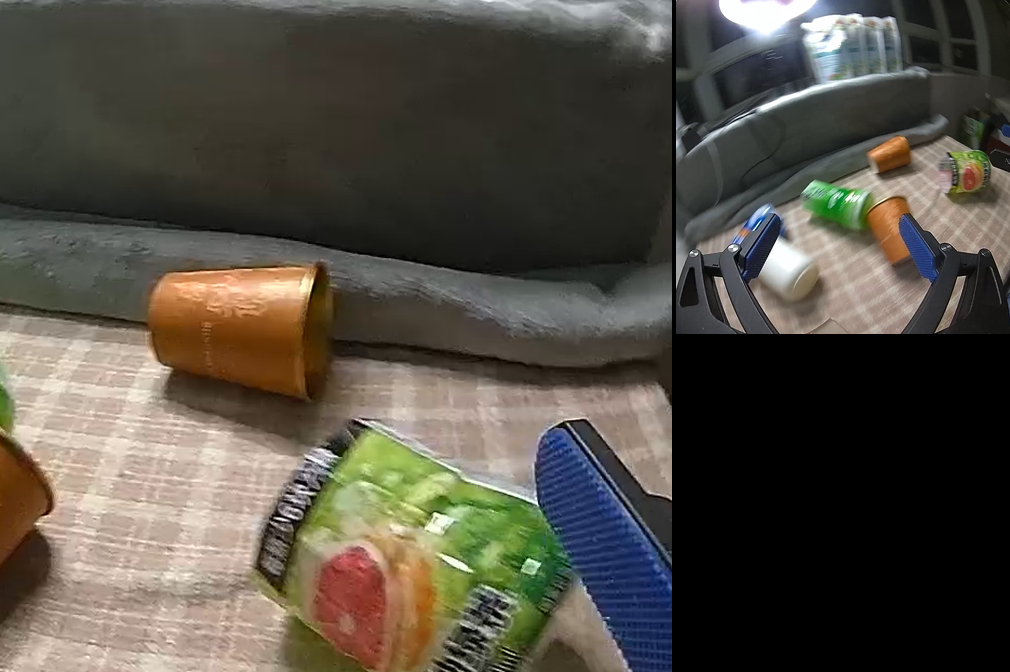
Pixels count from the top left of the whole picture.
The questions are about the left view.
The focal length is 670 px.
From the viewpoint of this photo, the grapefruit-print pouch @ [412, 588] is 185 millimetres away.
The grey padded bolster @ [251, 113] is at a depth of 360 millimetres.
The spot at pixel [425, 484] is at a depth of 207 millimetres.
